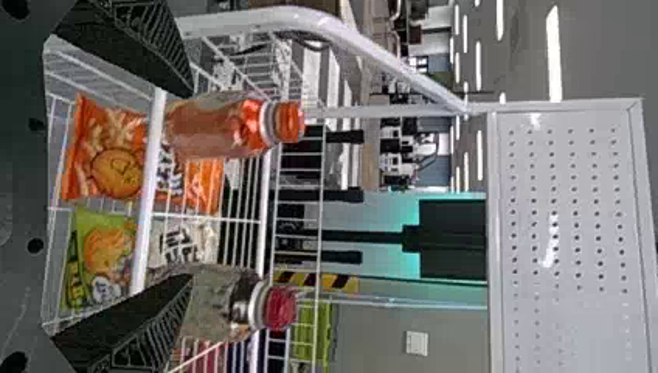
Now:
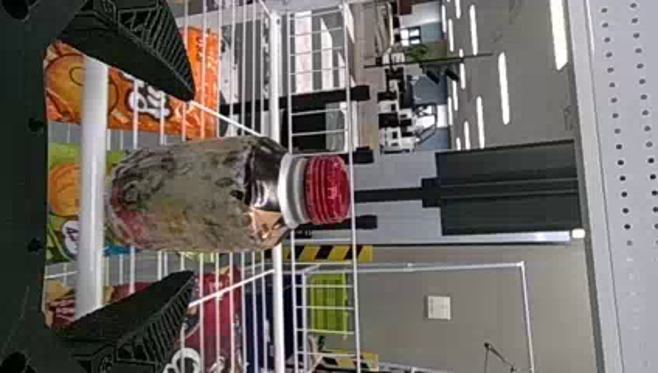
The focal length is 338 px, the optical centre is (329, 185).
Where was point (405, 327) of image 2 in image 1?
[384, 359]
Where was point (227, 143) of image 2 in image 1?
[221, 276]
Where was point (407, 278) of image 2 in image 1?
[387, 314]
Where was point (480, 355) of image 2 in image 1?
out of view
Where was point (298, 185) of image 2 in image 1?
[261, 307]
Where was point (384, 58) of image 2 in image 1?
[390, 86]
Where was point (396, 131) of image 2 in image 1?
[397, 157]
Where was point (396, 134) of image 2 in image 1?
[396, 160]
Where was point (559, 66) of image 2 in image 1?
hidden
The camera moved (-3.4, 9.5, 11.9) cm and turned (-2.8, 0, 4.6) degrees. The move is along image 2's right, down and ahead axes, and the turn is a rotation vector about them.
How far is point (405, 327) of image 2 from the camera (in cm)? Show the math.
Match in image 1: (384, 359)
Lens distortion: small
Corrected for the turn = (384, 359) rotated by (2.8, 0, -4.6) degrees = (396, 334)
Parallax in x = 396 - 405 = -9 px, too small to triangulate
Estimated depth ≈ 192.2 cm
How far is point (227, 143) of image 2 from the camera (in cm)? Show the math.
Match in image 1: (221, 276)
Lens distortion: small
Corrected for the turn = (221, 276) rotated by (2.8, 0, -4.6) degrees = (229, 267)
Parallax in y = 267 - 143 = 124 px
Pixels from centre = 267 - 185 = 82 px
Depth = (focal length · move down - pixels from centre · move ahead) / parallax = (338 · 9.5 - 82 · 11.9) / 124 = (3211 - 975.8) / 124 = 2235.2 / 124 = 18.0 cm
